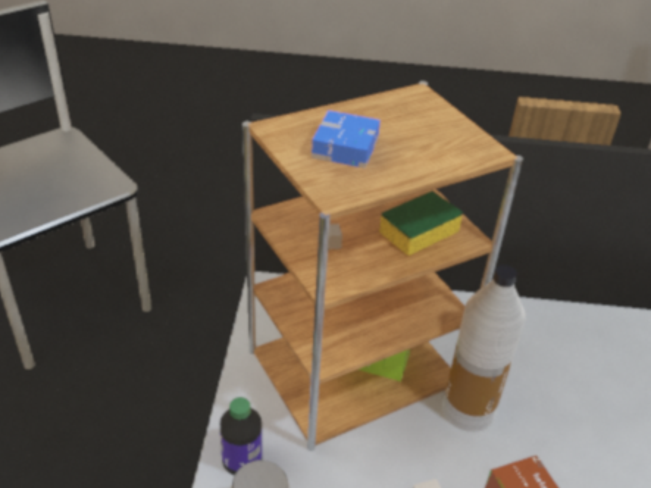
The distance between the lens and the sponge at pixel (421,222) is 1.07 m.
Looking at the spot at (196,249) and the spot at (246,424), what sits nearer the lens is the spot at (246,424).
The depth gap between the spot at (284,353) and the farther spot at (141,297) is 0.99 m.
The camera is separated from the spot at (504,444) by 1.20 m.
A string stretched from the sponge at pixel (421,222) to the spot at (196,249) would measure 1.62 m.
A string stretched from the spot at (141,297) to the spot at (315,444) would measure 1.26 m.
